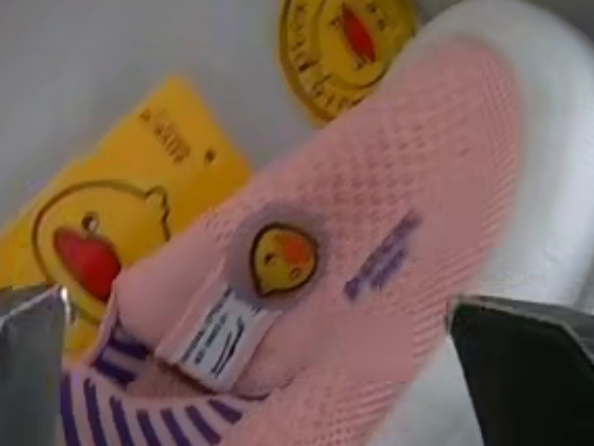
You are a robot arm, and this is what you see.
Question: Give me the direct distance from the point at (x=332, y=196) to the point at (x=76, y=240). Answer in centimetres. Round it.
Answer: 5 centimetres.

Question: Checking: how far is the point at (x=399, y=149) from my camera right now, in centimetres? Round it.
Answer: 17 centimetres.

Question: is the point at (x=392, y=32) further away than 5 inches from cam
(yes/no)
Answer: Yes.

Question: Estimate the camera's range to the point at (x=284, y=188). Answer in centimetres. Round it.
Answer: 17 centimetres.

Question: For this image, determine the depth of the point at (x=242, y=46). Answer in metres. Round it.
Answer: 0.19 metres.

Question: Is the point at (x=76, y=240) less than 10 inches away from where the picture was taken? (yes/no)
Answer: Yes.

